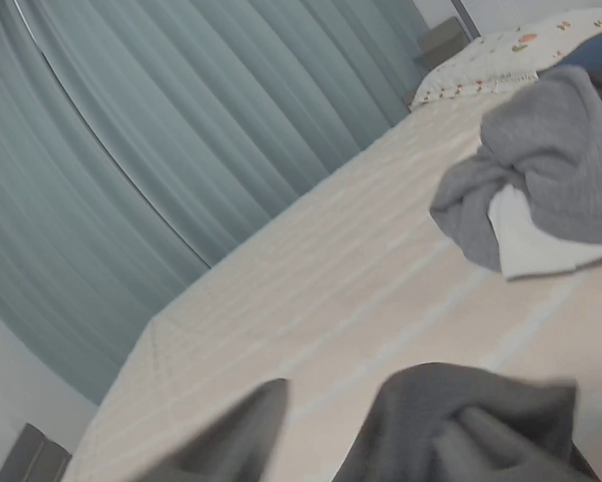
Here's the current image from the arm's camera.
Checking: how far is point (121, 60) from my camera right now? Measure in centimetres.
Roughly 108.7 cm

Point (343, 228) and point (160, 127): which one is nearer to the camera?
Point (343, 228)

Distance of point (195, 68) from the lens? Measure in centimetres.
Roughly 114.3 cm

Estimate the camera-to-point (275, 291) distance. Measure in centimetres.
Roughly 51.7 cm

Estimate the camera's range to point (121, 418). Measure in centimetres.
Roughly 54.4 cm

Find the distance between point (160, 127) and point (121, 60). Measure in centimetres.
Roughly 41.0 cm

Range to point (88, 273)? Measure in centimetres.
Roughly 141.8 cm

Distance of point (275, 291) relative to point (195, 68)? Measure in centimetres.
Roughly 118.3 cm

